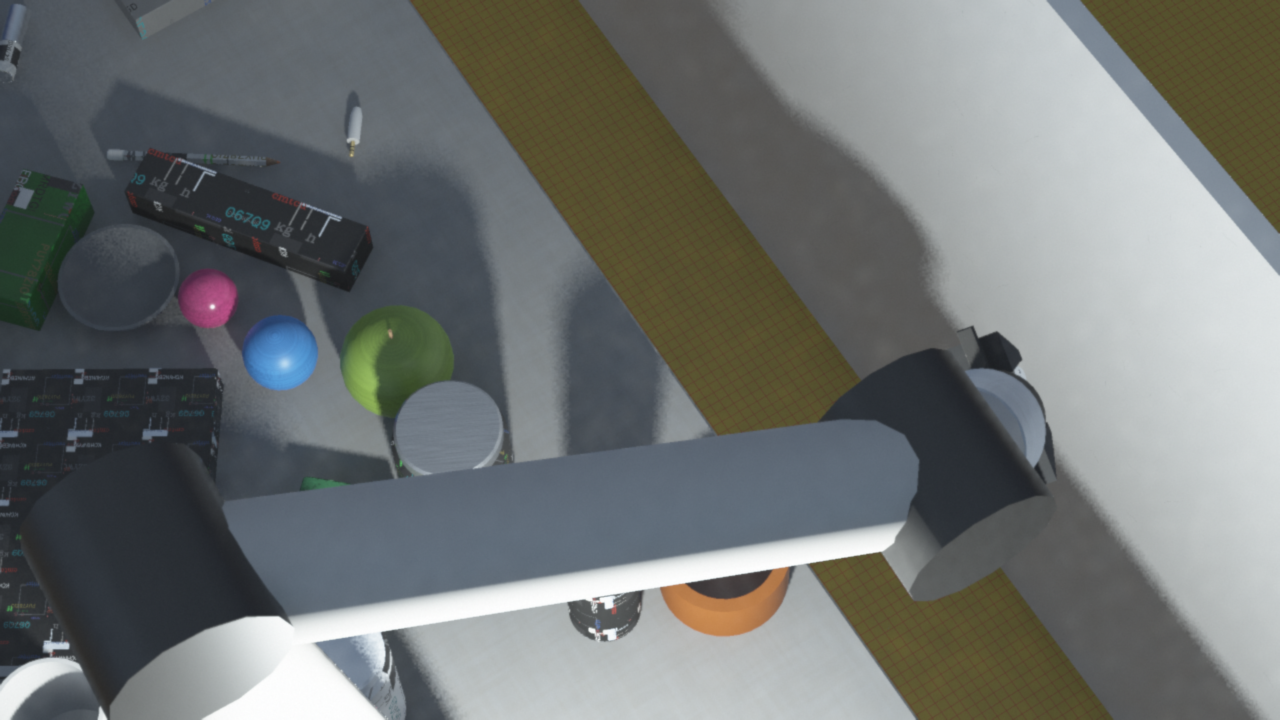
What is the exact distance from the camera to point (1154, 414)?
205.9cm

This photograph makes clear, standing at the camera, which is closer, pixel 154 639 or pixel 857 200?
pixel 154 639

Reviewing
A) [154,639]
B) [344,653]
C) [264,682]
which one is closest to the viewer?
[154,639]

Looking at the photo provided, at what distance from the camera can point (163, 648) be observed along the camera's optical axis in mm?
1172

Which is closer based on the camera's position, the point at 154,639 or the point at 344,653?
the point at 154,639

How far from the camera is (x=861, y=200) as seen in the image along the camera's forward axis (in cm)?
241.3

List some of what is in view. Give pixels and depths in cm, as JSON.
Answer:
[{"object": "bowl", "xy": [118, 277], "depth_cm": 203.9}, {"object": "box", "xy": [38, 243], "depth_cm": 200.7}]

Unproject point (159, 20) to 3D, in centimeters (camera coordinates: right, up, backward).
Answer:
(-39.1, 27.6, -213.7)

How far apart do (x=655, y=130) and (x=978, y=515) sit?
1505 mm

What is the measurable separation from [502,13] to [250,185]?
2.987ft

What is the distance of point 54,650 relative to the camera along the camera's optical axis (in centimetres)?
187.3

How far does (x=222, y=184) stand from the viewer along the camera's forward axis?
2.040 m

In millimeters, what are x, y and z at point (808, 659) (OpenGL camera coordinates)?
(121, -215, -1887)

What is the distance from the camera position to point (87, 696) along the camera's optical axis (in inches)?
72.81

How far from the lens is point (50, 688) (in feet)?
6.017

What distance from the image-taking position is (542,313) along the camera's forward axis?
202.1cm

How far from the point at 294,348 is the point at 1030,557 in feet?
2.791

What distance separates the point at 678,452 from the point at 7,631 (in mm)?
731
